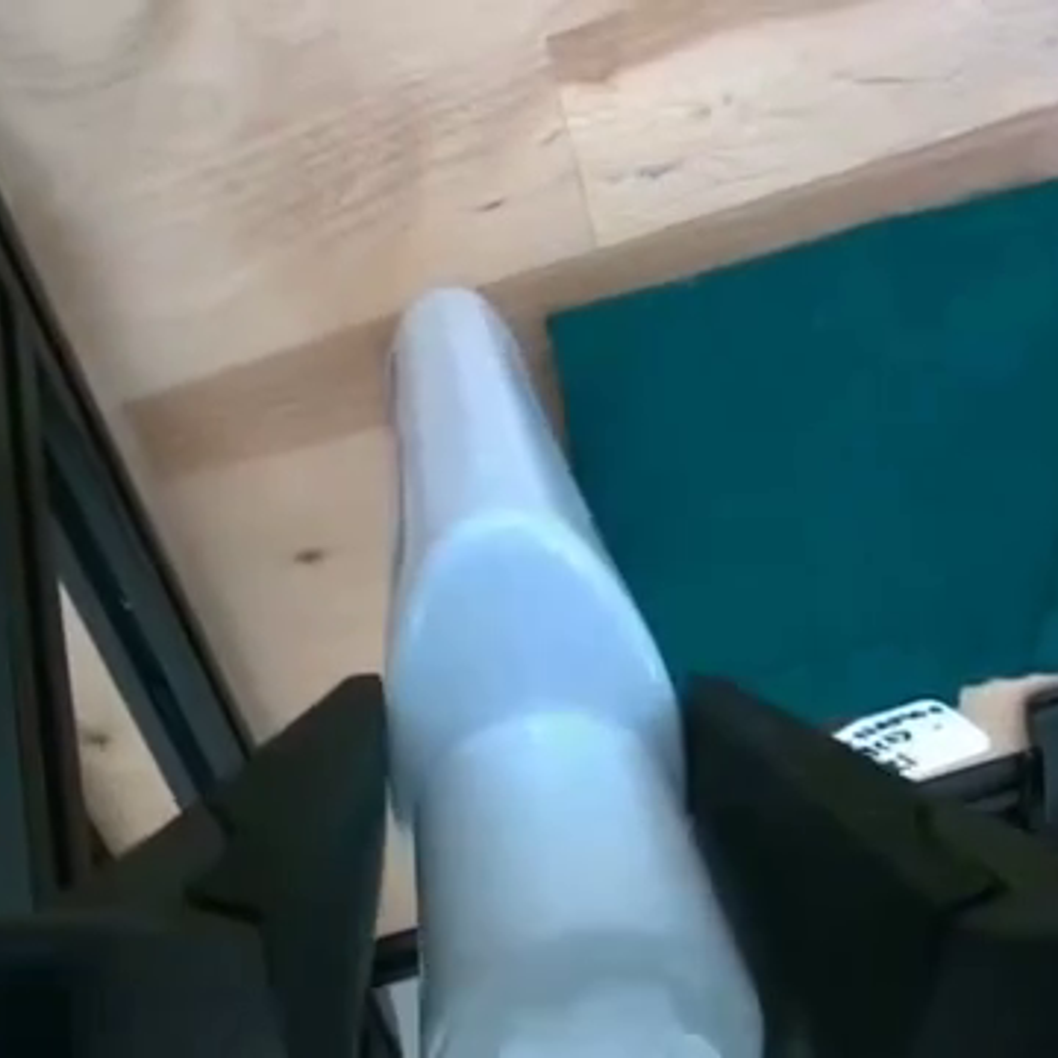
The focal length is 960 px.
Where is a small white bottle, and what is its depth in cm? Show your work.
Position in the image: (504, 677)
Endpoints: (389, 697), (666, 665)
Apparent size = sqrt((666 - 389)^2 + (697 - 665)^2) = 279 px
True size: about 2.9 cm
Distance from the camera = focal length * true size / apparent size = 960 * 2.9 / 279 = 10.0 cm
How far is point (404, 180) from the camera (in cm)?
22.0
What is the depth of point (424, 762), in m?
0.095
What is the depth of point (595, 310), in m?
0.228
